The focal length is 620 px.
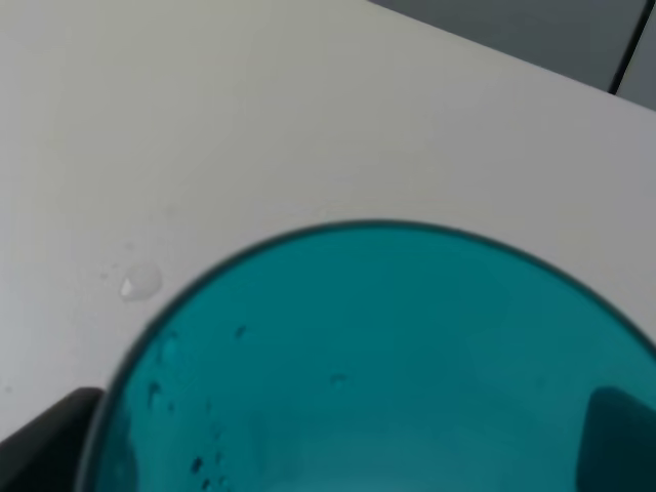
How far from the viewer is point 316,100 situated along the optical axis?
23.9cm

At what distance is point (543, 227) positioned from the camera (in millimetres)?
205

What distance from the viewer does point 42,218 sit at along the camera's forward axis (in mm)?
203

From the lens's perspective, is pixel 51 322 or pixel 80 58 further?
pixel 80 58

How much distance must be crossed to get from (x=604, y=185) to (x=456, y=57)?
0.080 meters

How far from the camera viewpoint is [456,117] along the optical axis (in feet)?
0.770

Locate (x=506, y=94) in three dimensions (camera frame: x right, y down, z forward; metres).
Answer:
(0.068, -0.059, 0.242)

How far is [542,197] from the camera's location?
0.698 ft

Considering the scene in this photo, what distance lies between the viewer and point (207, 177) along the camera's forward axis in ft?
0.705

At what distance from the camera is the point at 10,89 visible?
0.241 m

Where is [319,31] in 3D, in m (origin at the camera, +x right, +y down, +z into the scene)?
(-0.005, -0.091, 0.264)

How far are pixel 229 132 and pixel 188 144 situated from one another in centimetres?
1.5

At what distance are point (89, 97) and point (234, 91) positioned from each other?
0.178ft

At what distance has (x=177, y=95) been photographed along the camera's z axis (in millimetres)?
240

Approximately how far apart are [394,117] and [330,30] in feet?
0.189
